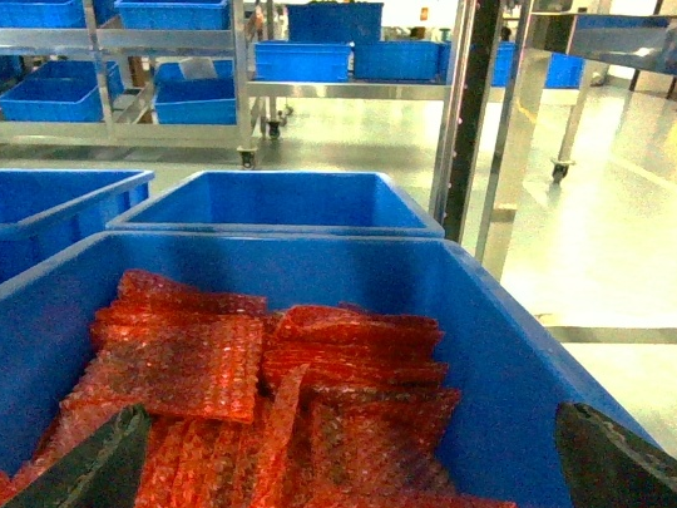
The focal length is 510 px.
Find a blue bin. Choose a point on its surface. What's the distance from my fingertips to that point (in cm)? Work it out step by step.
Where the fingertips would meet: pixel (347, 426), depth: about 10.1 cm
Blue bin: pixel (212, 201), depth: about 92.2 cm
Ahead = object depth - fingertip depth = 92.2 - 10.1 = 82.1 cm
Right of the fingertips: about -17.4 cm
Down from the fingertips: about -22.6 cm
Distance = sqrt(ahead^2 + right^2 + down^2) = sqrt(82.1^2 + (-17.4)^2 + (-22.6)^2) = 86.9 cm
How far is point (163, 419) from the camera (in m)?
0.334
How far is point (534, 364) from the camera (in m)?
0.260
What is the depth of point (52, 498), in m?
0.072
